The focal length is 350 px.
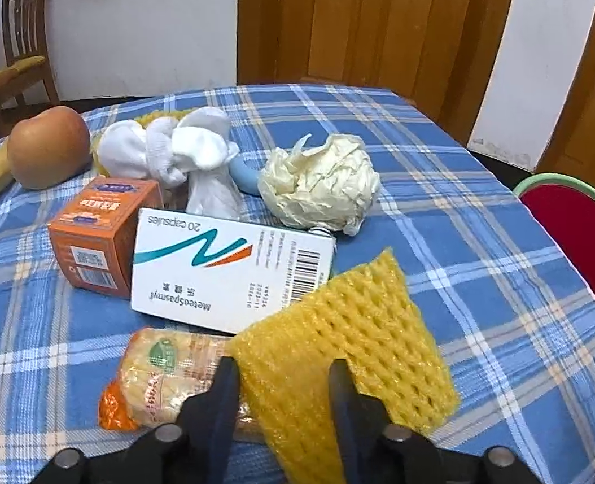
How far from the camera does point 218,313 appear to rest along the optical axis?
5.61 inches

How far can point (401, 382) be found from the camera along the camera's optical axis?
0.114 m

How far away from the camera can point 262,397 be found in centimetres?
10.7

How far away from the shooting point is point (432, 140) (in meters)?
0.337

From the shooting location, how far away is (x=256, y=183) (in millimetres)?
226

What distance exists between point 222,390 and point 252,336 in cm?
2.7

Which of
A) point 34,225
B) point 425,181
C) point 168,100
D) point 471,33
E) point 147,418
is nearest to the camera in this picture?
point 147,418

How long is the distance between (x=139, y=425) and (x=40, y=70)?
1778 millimetres

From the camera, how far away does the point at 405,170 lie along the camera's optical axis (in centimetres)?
27.9

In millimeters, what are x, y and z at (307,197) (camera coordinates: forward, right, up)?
(186, 6, 24)

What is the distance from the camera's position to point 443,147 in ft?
1.077

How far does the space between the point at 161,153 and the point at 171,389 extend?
127 mm

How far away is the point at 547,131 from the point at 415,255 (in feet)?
4.628

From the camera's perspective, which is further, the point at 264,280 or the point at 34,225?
the point at 34,225

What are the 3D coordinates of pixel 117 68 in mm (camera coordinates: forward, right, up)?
(1332, -832, 845)

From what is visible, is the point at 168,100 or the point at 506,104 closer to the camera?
the point at 168,100

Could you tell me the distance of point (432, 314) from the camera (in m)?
0.175

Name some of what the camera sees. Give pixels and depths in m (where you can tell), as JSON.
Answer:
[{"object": "orange box", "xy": [102, 232], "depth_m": 0.135}, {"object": "snack packet", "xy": [161, 379], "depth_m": 0.116}, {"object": "blue plaid tablecloth", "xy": [9, 357], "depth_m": 0.128}, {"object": "apple", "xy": [48, 145], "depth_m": 0.200}, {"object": "white capsule box", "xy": [224, 273], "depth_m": 0.141}, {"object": "yellow foam fruit net", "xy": [348, 334]}]
